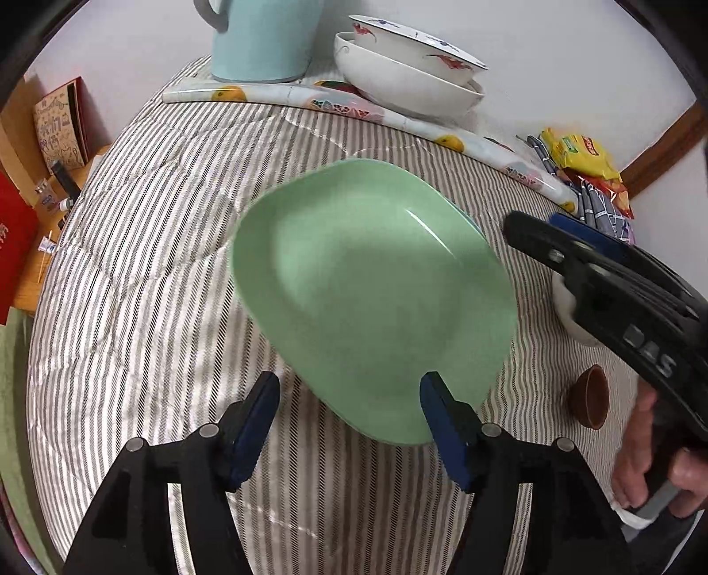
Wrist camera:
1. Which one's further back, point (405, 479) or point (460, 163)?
point (460, 163)
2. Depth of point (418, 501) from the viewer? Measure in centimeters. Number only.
14.2
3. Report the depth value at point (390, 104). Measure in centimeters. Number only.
22.8
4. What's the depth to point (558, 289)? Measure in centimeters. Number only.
21.5
